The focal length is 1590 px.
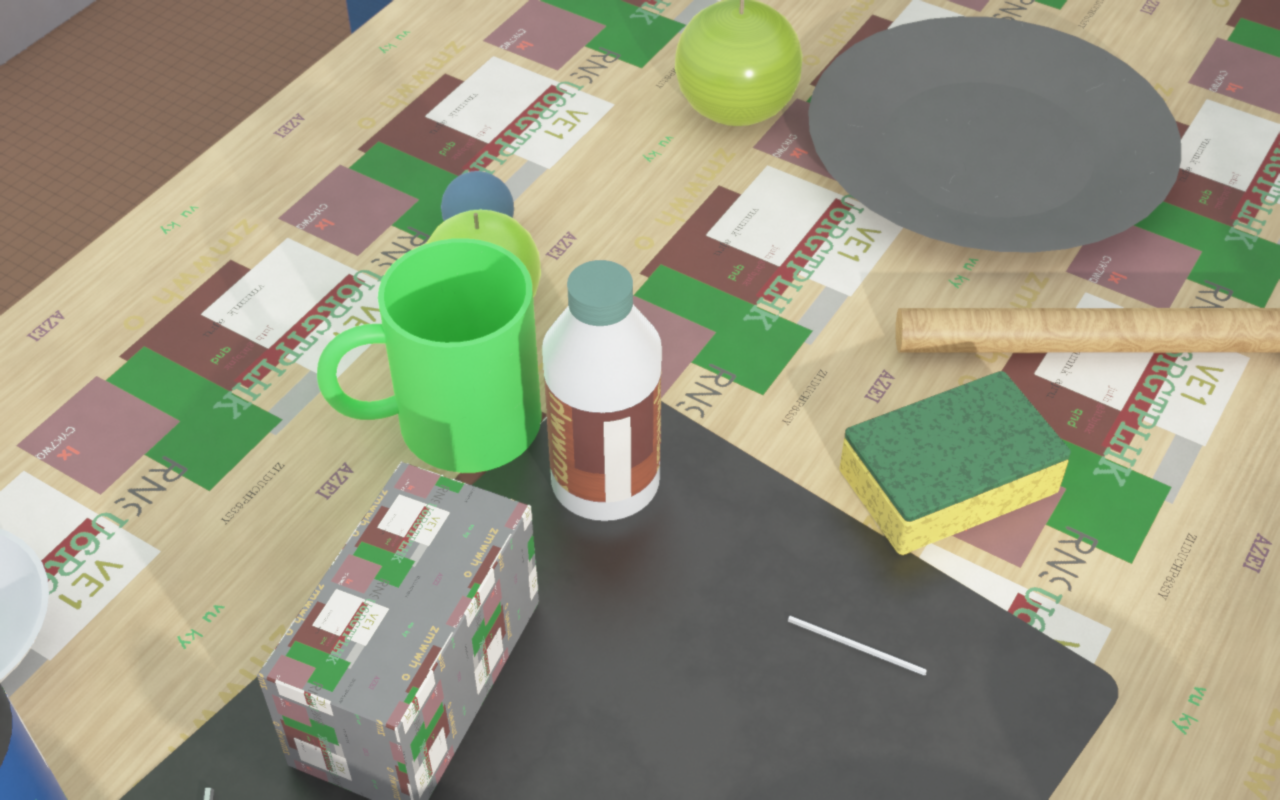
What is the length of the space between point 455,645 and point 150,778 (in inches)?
6.29

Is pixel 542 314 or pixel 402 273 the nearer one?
pixel 402 273

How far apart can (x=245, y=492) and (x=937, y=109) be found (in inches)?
19.75

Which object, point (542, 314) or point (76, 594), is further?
point (542, 314)

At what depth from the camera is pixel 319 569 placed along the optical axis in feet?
2.585

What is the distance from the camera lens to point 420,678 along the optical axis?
655 millimetres

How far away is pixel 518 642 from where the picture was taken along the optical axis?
0.759 m

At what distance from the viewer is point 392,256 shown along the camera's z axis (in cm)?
93.6

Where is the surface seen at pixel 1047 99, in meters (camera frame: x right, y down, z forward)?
(0.264, -0.195, 1.027)

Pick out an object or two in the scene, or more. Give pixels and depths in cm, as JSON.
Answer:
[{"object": "box", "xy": [403, 636], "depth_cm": 66.9}]

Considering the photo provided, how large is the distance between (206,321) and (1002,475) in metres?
0.449

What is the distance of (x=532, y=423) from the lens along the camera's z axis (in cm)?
83.2

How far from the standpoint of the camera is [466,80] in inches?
41.20

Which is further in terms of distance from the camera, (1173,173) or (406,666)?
(1173,173)

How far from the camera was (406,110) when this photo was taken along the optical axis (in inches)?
40.39

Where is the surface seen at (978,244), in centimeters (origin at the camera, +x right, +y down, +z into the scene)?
(19.5, -9.0, 91.3)

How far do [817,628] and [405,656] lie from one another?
208mm

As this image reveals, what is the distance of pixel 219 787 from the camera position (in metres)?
0.709
